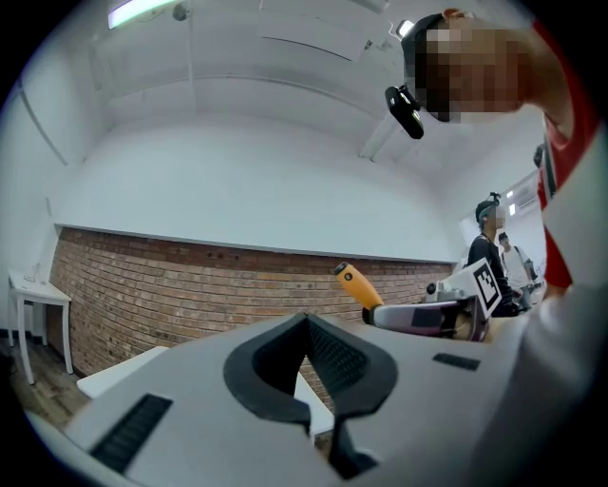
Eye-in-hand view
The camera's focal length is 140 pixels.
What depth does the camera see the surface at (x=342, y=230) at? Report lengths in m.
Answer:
~1.14 meters.
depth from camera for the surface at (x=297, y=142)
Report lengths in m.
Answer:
~1.42 meters.
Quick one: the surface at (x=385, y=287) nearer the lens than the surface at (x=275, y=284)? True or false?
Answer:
False.
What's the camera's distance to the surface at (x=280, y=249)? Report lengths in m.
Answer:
~0.97 meters.
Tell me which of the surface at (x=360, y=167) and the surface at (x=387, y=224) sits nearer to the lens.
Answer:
The surface at (x=387, y=224).
